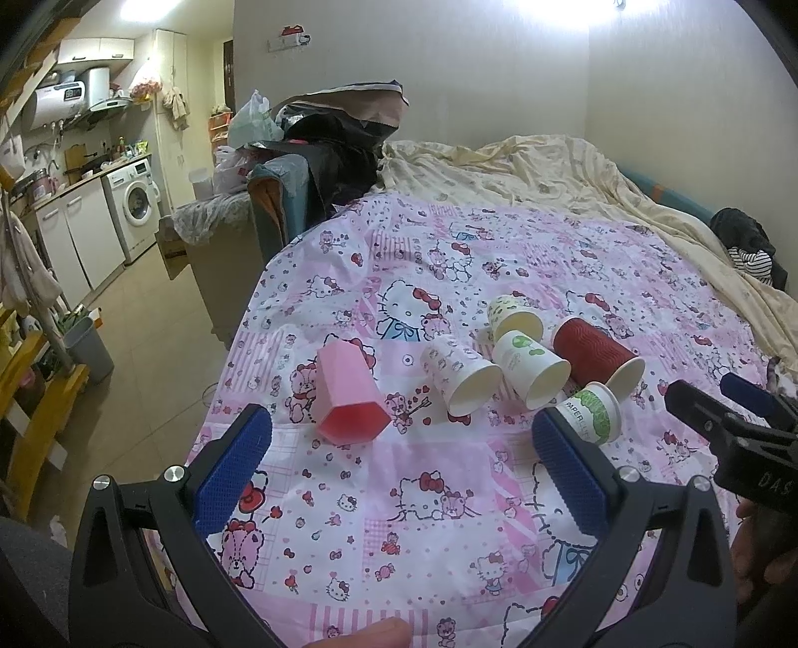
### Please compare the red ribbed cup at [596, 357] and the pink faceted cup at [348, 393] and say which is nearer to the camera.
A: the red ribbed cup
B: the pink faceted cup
B: the pink faceted cup

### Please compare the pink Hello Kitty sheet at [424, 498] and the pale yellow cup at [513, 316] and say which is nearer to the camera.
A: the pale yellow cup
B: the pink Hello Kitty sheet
B: the pink Hello Kitty sheet

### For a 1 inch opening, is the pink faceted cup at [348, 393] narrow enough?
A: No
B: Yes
A: No

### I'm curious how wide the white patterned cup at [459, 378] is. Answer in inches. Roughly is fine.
2 inches

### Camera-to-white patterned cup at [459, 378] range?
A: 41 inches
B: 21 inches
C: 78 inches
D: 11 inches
D: 11 inches

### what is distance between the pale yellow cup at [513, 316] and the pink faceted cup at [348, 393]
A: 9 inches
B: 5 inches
A: 9 inches

